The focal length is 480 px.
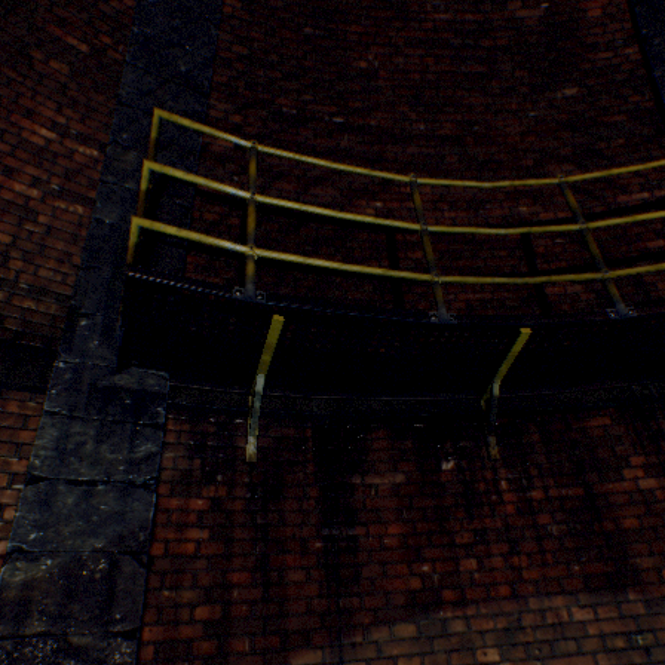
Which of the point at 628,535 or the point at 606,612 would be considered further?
the point at 628,535

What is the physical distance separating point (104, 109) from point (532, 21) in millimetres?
4410

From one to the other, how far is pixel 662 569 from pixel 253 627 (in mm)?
2821

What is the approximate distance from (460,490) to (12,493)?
2886 millimetres

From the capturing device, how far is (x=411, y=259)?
4.62m

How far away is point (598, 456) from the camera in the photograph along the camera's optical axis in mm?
3583

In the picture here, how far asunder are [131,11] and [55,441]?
12.6ft

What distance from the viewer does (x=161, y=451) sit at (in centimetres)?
295

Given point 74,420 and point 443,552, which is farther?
point 443,552

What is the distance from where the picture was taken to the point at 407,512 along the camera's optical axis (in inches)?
130

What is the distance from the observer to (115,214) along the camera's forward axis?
3748mm

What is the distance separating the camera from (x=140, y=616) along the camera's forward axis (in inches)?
94.5

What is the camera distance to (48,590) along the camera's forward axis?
232 cm

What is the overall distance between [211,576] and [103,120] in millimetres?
3669

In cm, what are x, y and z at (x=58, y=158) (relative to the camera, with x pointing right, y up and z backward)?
(-209, 130, -391)

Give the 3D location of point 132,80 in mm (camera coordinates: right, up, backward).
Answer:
(-1628, 2027, -4238)

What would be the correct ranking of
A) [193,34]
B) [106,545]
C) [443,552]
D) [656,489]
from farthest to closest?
[193,34] > [656,489] > [443,552] > [106,545]

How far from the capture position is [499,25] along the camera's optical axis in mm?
5389

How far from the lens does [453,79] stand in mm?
5315

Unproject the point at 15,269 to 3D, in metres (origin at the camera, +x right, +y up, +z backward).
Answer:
(-2.15, 0.40, -3.40)

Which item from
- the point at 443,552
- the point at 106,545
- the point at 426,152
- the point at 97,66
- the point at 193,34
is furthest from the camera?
the point at 426,152

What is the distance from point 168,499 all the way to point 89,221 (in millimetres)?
2227

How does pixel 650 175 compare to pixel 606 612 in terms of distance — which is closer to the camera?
pixel 606 612
